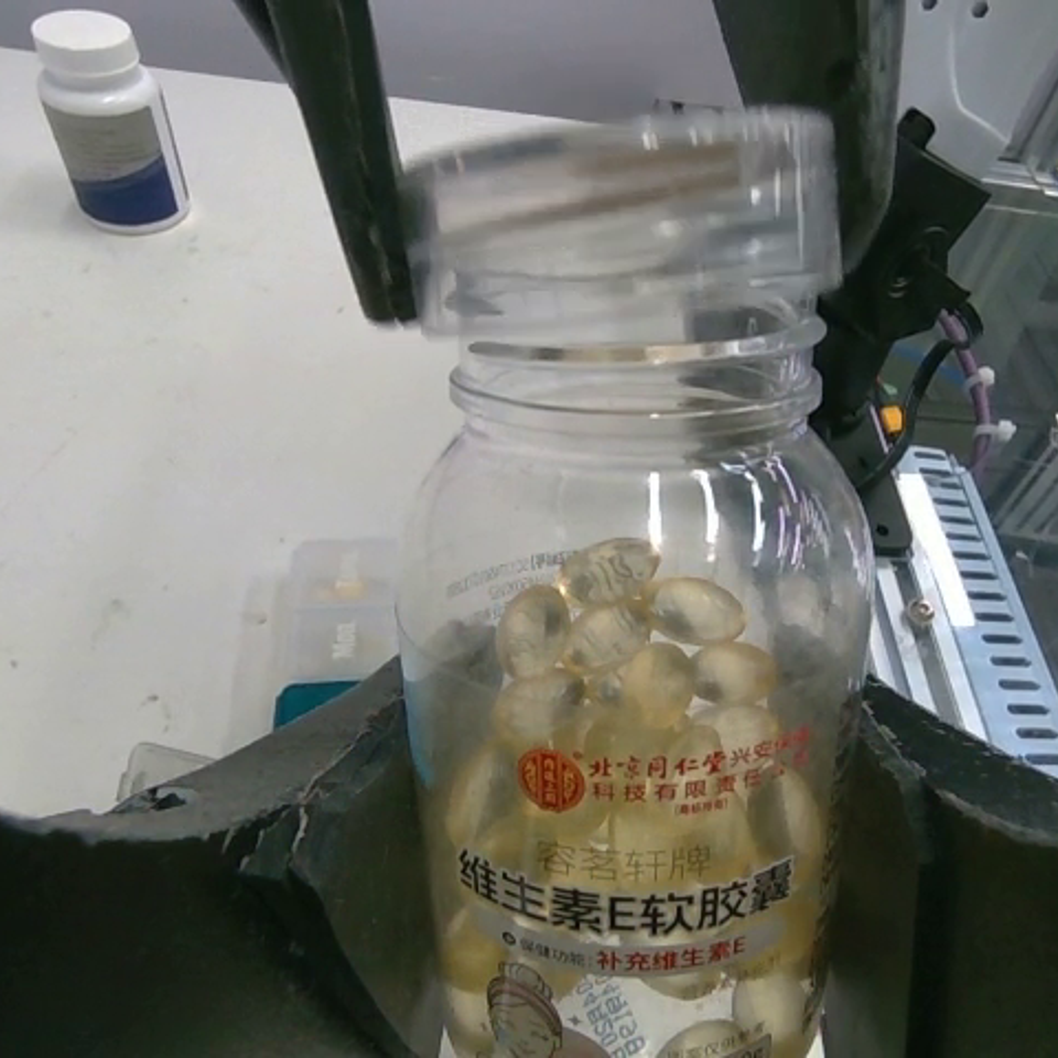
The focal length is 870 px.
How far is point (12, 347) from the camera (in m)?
0.37
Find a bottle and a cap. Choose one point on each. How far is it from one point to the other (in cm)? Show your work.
Bottle: at (106, 109), depth ≈ 38.4 cm
Cap: at (76, 42), depth ≈ 37.1 cm
Offset across the image ≈ 2.3 cm
Depth offset = 38.4 - 37.1 = 1.3 cm
Total distance = √(offset across the image² + depth offset²) = √(2.3² + 1.3²) = 2.6 cm
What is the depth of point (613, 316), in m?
0.07
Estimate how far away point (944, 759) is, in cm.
8.6
